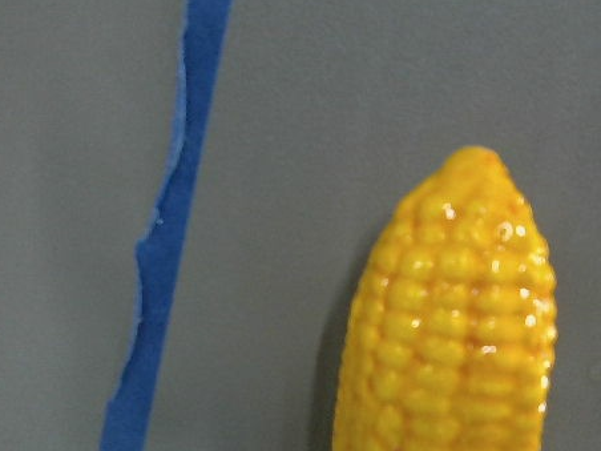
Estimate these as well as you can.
At what distance from the camera does the spot at (289, 125) appear? Report lengths in centimeters. No need to be exact. Return JSON.
Answer:
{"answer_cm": 13}
What's the difference between how far the spot at (321, 16) is and how far the spot at (491, 423) is from the camera? Report lengths in centimeters. No need to be exact. Return JSON.
Answer:
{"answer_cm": 2}
Looking at this photo, what's the depth of the spot at (265, 196)? Report lengths in centimeters. No need to be exact. Return JSON.
Answer:
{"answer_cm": 13}
Camera-to-spot at (314, 200) range? Report lengths in centimeters. No need to be exact. Return JSON.
Answer:
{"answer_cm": 13}
